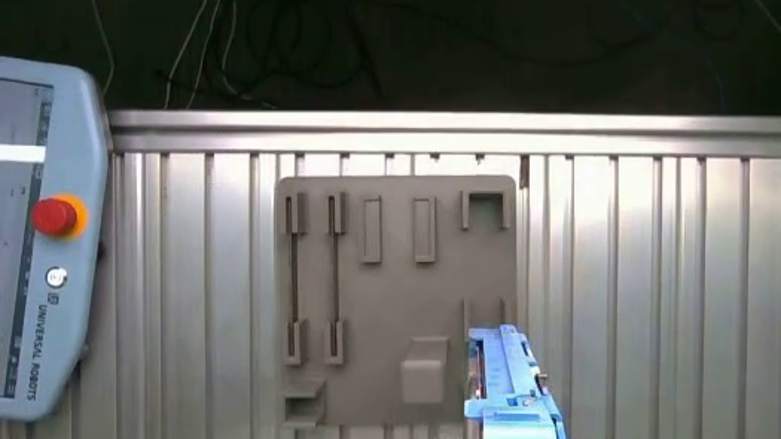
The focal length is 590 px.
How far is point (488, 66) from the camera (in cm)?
134.9
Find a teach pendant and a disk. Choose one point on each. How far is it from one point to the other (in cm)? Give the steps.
Teach pendant: at (45, 258), depth ≈ 47.9 cm
Disk: at (512, 405), depth ≈ 15.6 cm
Offset across the image ≈ 36.6 cm
Depth offset = 47.9 - 15.6 = 32.3 cm
Total distance = √(offset across the image² + depth offset²) = √(36.6² + 32.3²) = 48.8 cm
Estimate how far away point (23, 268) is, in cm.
48.1
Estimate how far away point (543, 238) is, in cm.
52.7
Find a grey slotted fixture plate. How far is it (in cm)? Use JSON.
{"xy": [396, 301], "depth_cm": 51.4}
